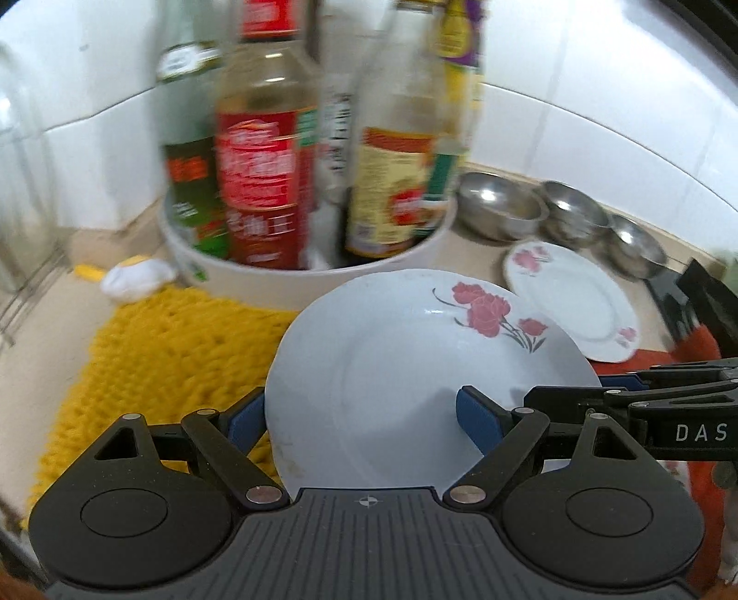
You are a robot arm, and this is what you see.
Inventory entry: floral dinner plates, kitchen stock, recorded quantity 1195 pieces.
(1) In the actual world, the bottle tray at [294, 282] is how far from point [594, 129]? A rough figure will do. Reply in plain English.
Solution: My estimate is 478 mm.
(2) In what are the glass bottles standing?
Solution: The bottles are standing in a round white tub.
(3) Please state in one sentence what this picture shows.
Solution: The picture shows a black gripper at a white plate with a pink floral design on a kitchen counter, with bottles, metal bowls and another plate behind it.
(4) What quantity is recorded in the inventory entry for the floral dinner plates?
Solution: 1195 pieces
(5) Estimate the camera's range to point [594, 129]. A rough figure will do. Reply in plain English.
Solution: Looks like 371 mm.
(6) Tell me the distance from the viewpoint to the bottle tray at [294, 282]. A rough figure will do. Reply in plain English.
Solution: 238 mm, roughly.
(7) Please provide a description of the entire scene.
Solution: The scene is a kitchen counter against a white tiled wall, with a black gripper in the foreground positioned around a white floral plate. A textured yellow cloth lies to the left, and a round white container of bottles stands behind it. Shiny metal bowls, a second floral plate and a reddish-orange cloth are on the right.
